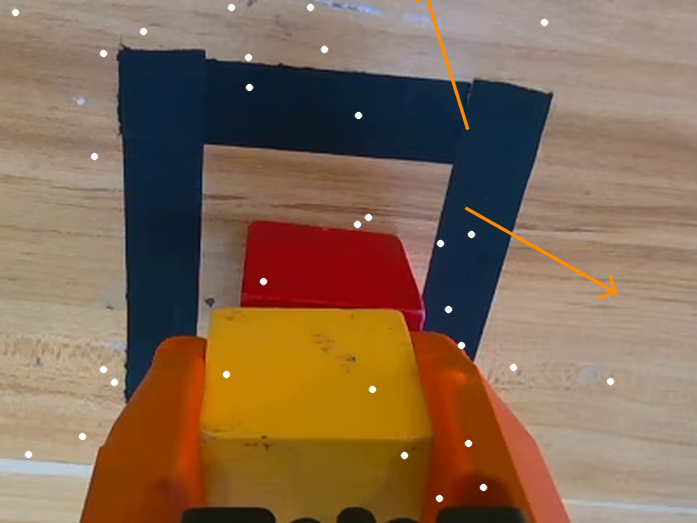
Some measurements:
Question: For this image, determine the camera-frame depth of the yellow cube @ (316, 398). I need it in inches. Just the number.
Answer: 4.9

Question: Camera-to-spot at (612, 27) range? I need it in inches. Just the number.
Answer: 6.6

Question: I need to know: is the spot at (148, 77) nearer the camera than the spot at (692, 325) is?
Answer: Yes.

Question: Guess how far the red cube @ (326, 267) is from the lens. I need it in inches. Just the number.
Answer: 6.3

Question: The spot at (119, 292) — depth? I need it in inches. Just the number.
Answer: 7.3

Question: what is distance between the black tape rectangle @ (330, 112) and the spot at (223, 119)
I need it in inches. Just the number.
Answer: 1.0

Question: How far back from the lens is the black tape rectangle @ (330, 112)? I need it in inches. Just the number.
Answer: 6.6

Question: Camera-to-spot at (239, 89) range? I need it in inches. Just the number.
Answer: 6.5

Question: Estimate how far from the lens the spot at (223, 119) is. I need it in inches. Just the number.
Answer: 6.6

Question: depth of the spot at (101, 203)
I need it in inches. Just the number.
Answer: 6.8

